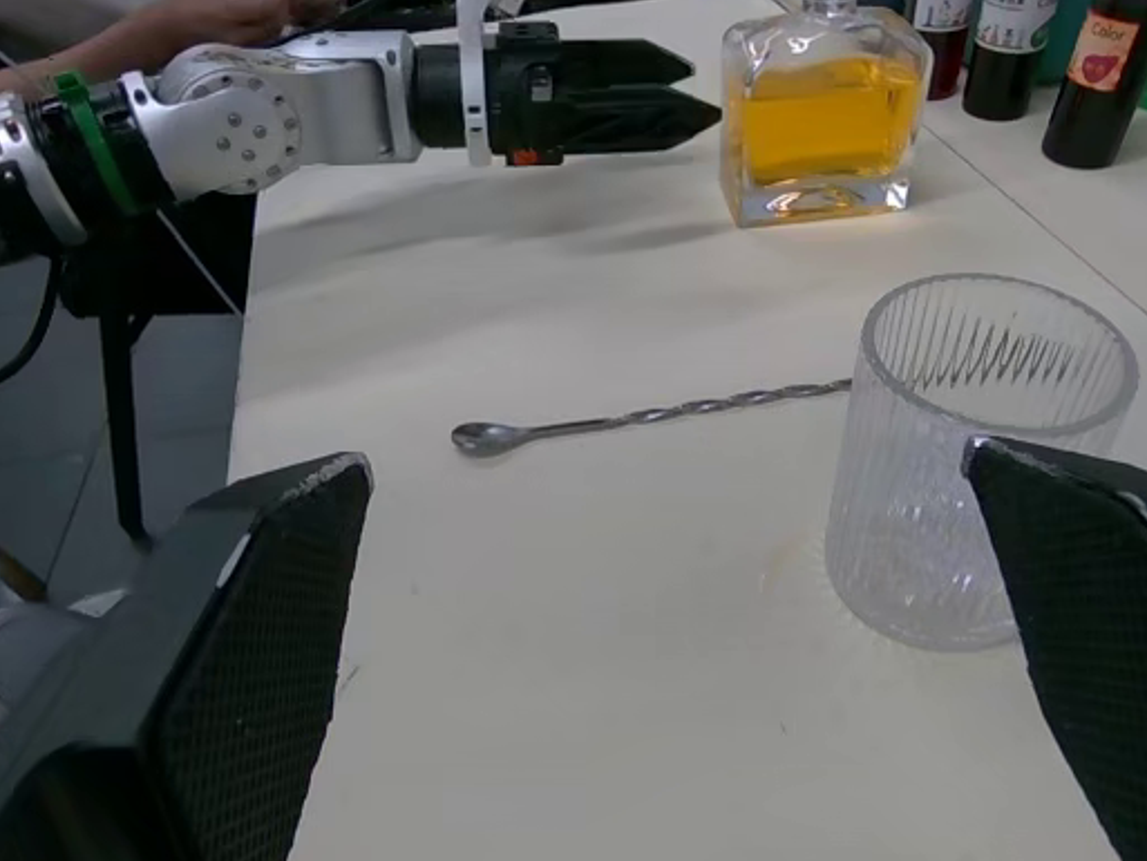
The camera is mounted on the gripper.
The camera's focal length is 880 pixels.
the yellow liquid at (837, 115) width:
5.3 cm
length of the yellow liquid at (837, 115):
8.5 cm
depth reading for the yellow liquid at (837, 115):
41.4 cm
